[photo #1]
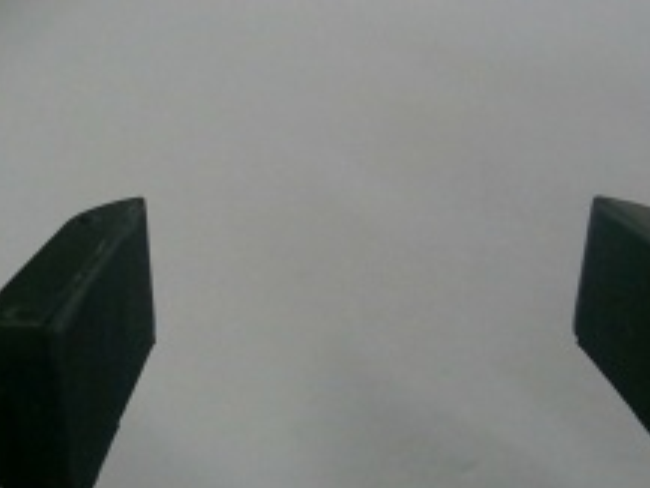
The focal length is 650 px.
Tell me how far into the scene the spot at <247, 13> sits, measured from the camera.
Around 258mm
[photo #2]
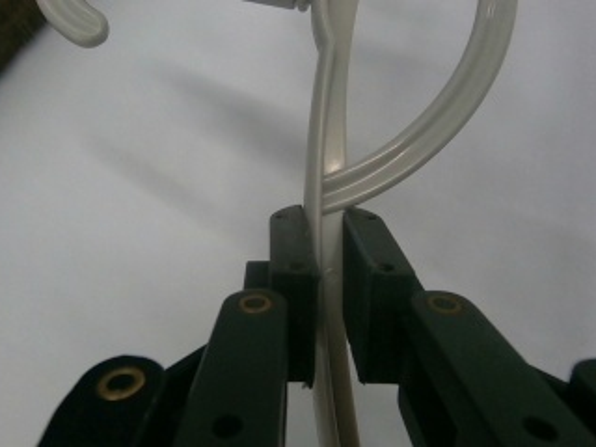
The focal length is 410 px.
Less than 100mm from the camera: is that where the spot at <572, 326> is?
No
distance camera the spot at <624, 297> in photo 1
Around 94mm
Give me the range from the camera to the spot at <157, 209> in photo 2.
Around 197mm
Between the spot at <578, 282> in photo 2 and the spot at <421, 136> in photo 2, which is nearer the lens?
The spot at <421, 136> in photo 2
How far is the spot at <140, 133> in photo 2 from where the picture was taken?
Around 212mm
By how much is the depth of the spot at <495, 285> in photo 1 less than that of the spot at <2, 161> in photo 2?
42mm
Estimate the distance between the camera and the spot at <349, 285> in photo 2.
Around 86mm
